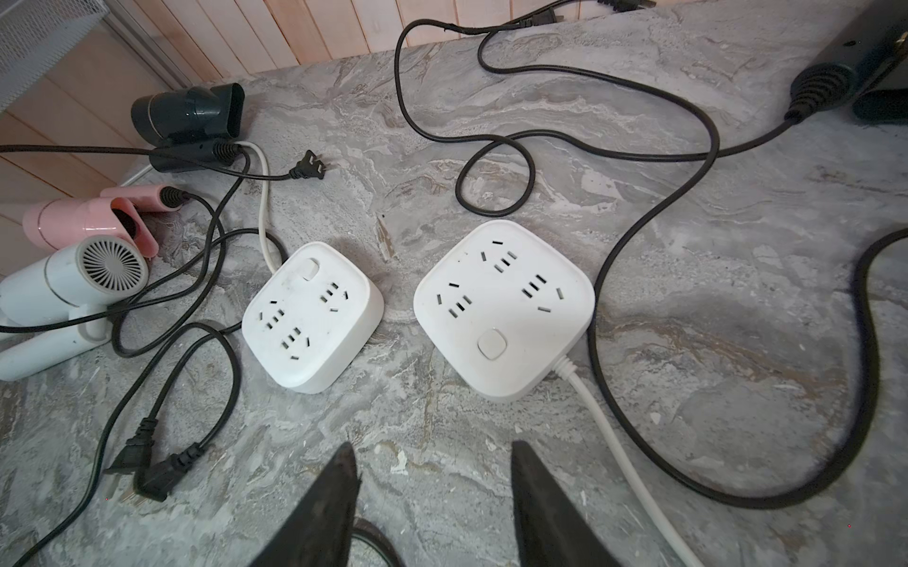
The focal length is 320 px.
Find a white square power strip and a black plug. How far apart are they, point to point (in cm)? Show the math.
White square power strip: at (502, 302), depth ≈ 20.7 cm
Black plug: at (156, 479), depth ≈ 23.4 cm
Difference across the image ≈ 28.0 cm
Depth difference = 23.4 - 20.7 = 2.7 cm
Straight-line distance = √(difference across the image² + depth difference²) = √(28.0² + 2.7²) = 28.1 cm
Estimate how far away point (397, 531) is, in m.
0.19
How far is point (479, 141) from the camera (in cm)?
31.9
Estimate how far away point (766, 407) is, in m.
0.17
